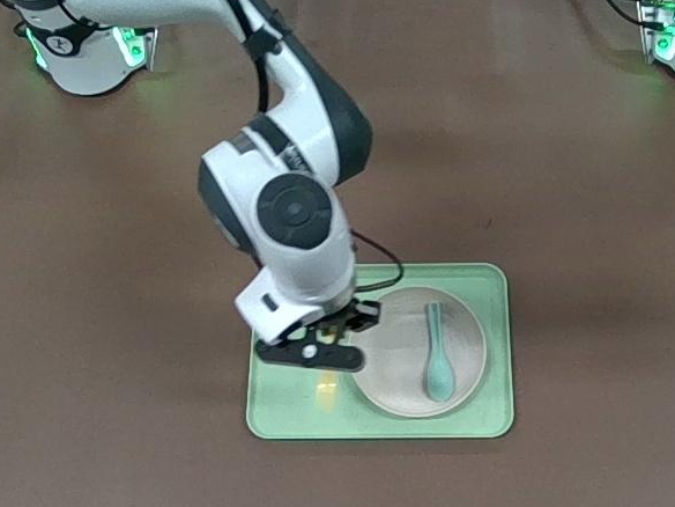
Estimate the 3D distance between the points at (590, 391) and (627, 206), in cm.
31.8
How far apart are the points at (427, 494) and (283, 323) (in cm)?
39.1
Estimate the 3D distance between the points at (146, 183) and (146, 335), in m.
0.263
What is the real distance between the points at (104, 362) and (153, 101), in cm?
46.7
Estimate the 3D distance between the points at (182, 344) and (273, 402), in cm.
16.9
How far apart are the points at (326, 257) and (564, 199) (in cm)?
63.8
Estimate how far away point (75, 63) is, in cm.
123.6
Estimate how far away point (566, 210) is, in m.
1.212
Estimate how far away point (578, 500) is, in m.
1.049
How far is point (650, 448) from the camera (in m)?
1.075
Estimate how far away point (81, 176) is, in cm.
124.8
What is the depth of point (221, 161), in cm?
71.3
